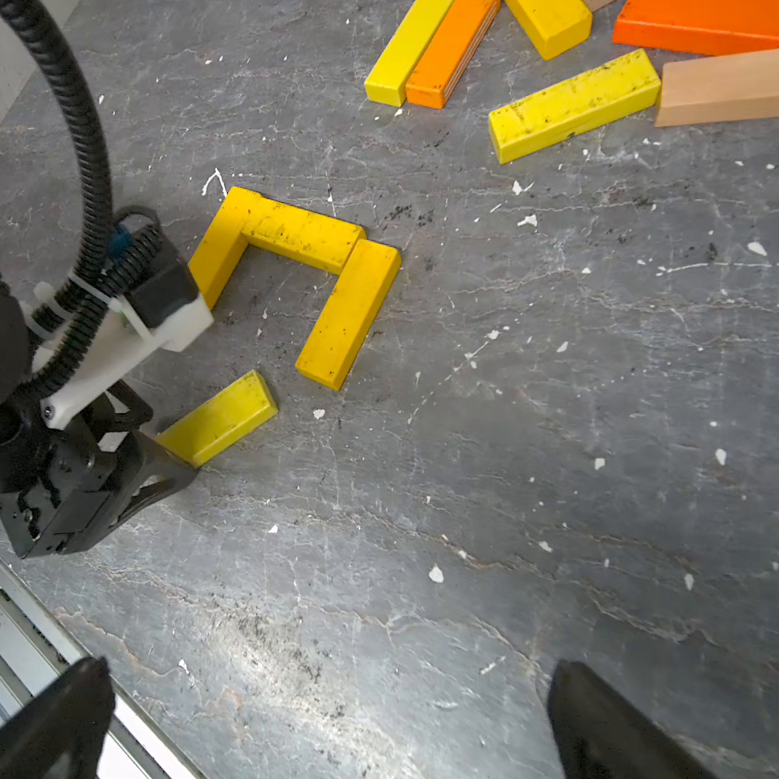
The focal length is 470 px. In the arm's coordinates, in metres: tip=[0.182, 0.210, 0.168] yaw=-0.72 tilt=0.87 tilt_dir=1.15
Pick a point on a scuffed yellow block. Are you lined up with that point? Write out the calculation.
Scuffed yellow block: at (219, 422)
Going straight down, the gripper lands at: (439, 635)
Error right in the picture ~ -0.133 m
Error up in the picture ~ 0.115 m
Picture right, in the arm's axes = (cos(yaw), sin(yaw)) = (cos(-0.72), sin(-0.72)) = (0.752, -0.659)
Picture up, in the arm's axes = (-sin(yaw), cos(yaw)) = (0.659, 0.752)
Move = error right * picture right + error up * picture up = -0.133 * (0.752, -0.659) + 0.115 * (0.659, 0.752) = (-0.024, 0.174) m
Goal = tip + move = (0.182, 0.210) + (-0.024, 0.174) = (0.158, 0.384) m
Length of the move = sqrt((-0.024)**2 + 0.174**2) = 0.176 m
Lined up (within 0.02 m)? 0.176 >= 0.02, so no
